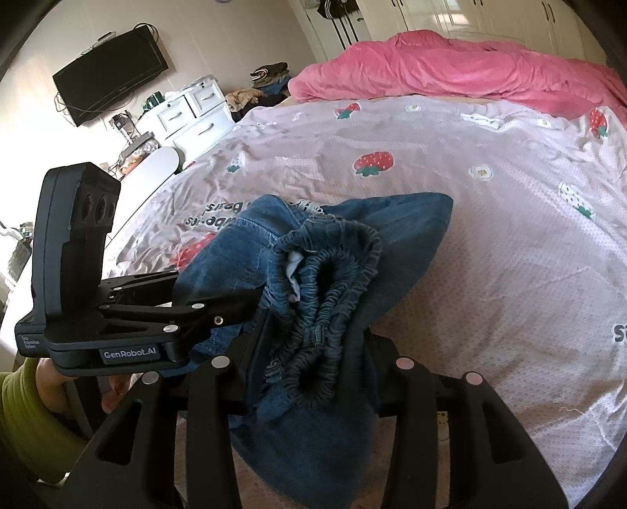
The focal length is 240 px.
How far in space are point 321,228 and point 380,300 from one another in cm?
4.3

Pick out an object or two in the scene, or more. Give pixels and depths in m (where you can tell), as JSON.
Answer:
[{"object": "rumpled pink duvet", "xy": [450, 66]}, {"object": "white dresser", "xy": [188, 114], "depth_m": 1.153}, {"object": "elastic waistband", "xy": [329, 297], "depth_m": 0.108}]

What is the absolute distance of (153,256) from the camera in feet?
1.195

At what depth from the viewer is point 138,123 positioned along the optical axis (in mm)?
1037

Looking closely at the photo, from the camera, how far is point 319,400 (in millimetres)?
92

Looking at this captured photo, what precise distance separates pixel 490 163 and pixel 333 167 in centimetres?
22.9

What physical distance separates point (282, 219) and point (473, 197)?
0.204m

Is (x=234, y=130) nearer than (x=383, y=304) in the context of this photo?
No

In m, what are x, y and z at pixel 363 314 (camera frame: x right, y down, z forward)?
(0.023, 0.026, 0.105)

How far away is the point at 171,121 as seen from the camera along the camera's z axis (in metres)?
1.081

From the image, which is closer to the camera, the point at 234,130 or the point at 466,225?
the point at 466,225

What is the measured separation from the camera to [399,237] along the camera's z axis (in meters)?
0.136

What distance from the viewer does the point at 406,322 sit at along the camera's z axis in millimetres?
164

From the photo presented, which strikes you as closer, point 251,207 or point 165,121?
point 251,207

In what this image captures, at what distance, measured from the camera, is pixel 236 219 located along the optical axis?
0.185 metres

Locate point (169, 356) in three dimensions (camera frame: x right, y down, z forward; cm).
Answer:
(-6.3, 4.4, 8.6)

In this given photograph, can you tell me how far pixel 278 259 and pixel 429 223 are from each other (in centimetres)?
9.4

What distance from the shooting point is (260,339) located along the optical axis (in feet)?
0.303
